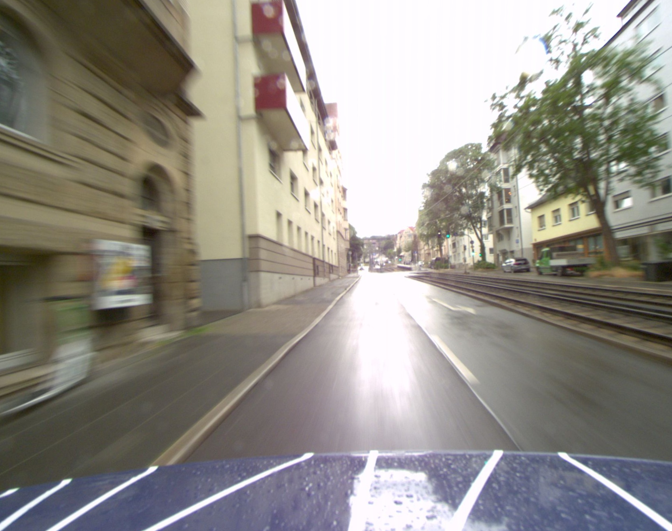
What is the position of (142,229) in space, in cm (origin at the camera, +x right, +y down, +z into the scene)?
(-378, -71, 777)

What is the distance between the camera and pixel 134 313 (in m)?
6.38

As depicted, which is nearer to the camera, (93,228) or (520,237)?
(93,228)

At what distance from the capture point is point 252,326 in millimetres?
10317

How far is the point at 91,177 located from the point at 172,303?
3.13m

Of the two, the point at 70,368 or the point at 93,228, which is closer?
the point at 70,368

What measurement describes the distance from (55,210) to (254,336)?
15.2 feet

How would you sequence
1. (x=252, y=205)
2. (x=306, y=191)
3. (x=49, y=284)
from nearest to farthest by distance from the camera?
(x=49, y=284), (x=252, y=205), (x=306, y=191)

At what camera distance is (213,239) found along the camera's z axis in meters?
13.9

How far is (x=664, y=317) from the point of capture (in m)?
8.24

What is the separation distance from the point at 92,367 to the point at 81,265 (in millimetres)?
1542

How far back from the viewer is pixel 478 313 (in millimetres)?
11445

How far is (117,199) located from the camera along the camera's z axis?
6697mm

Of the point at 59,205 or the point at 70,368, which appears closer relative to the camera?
the point at 70,368

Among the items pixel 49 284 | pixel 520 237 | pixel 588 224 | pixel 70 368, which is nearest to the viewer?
pixel 70 368

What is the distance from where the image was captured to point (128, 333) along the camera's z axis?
6714mm

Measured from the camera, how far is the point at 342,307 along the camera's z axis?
14564 millimetres

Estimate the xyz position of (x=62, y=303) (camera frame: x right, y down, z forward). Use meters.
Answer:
(-3.67, 0.52, 5.45)

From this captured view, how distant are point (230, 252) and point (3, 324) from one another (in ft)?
27.8

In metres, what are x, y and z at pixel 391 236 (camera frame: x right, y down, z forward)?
(11.40, -5.71, 71.79)

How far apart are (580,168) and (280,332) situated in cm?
2291

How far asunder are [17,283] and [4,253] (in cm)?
99

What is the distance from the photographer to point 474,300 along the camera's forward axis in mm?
14263
